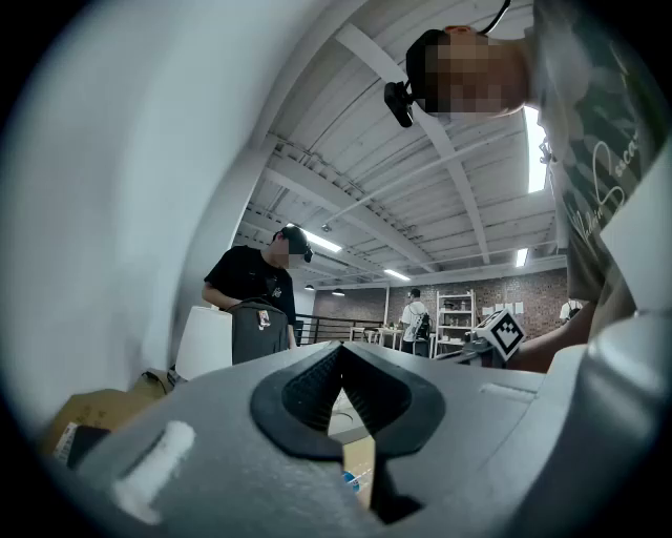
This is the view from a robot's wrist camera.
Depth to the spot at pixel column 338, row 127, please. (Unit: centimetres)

Close to 144.0 centimetres.

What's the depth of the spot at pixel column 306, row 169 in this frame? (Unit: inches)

Looks like 79.7 inches.

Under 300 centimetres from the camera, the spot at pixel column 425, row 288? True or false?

false

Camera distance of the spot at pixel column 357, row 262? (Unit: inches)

I'd say 197.7 inches.

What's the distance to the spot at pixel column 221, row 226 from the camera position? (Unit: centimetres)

109.3 centimetres from the camera.

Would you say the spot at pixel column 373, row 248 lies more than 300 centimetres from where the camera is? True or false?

true

